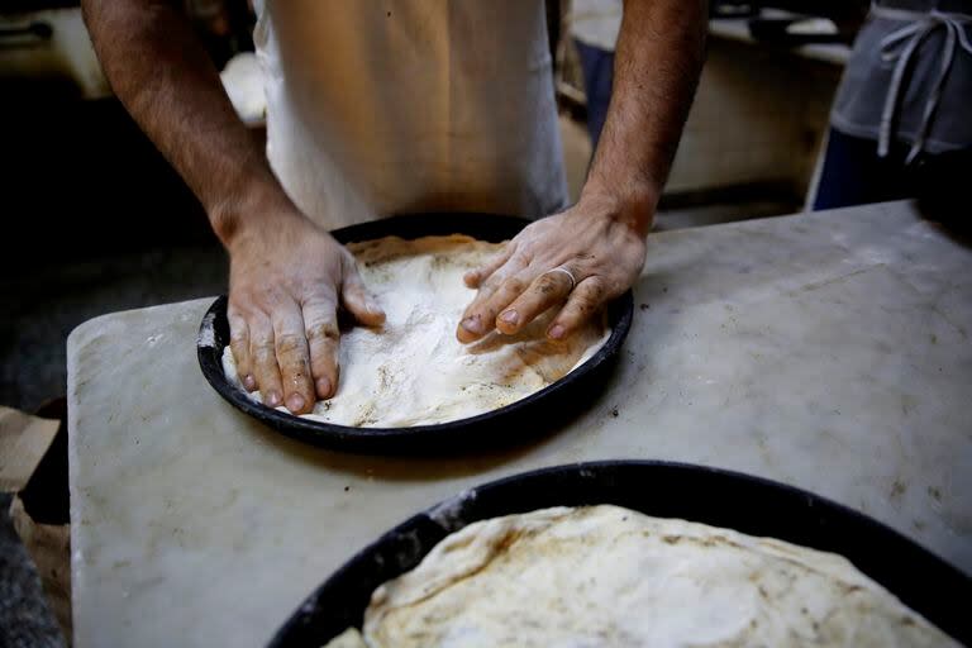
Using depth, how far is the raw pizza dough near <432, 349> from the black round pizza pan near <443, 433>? 13.3 centimetres
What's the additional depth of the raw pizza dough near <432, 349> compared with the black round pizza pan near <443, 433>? 12.0 centimetres
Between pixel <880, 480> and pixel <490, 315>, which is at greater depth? pixel <490, 315>
